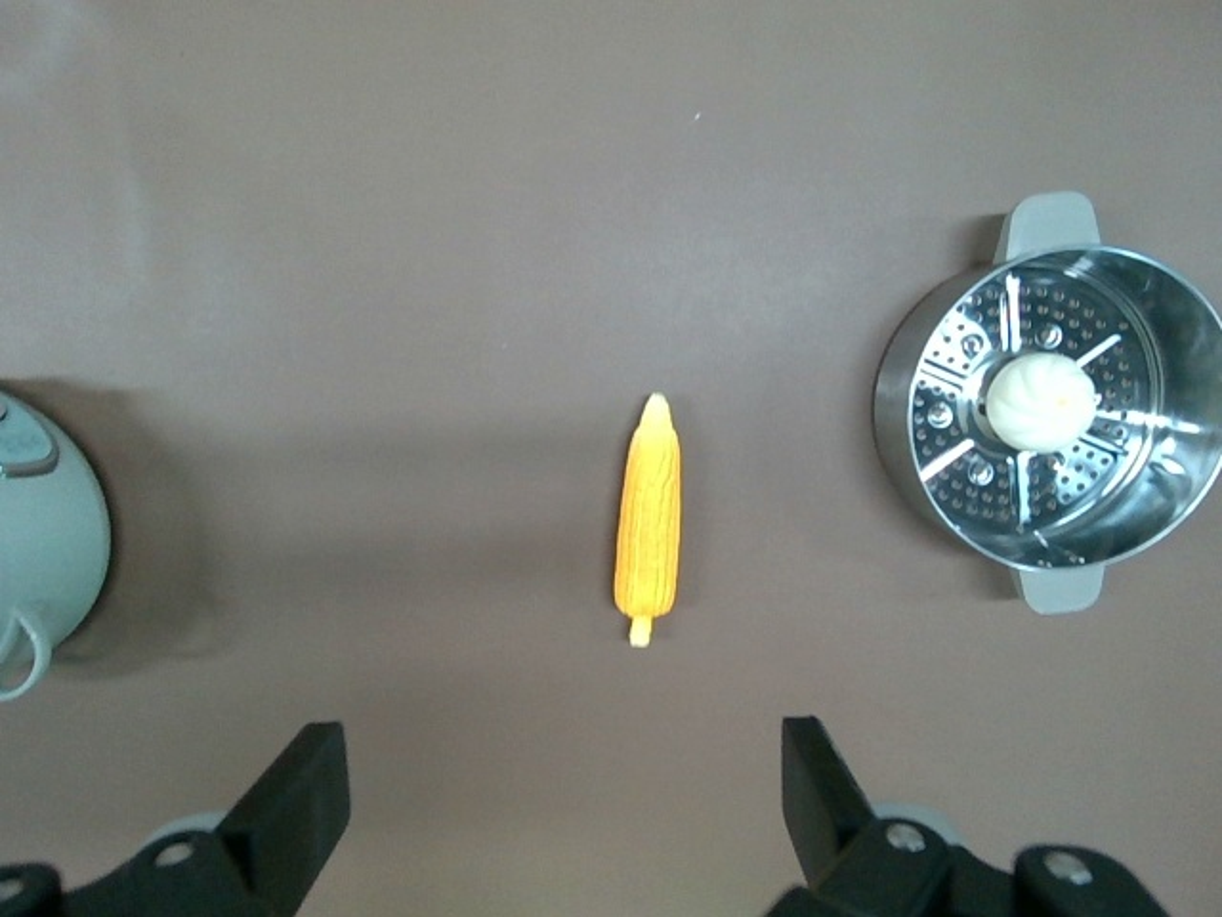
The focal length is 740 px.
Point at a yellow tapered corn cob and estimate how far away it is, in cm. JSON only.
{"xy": [646, 545], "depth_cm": 59.2}
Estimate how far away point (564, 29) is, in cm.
57.2
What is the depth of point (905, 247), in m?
0.590
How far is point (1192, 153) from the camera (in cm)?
57.4
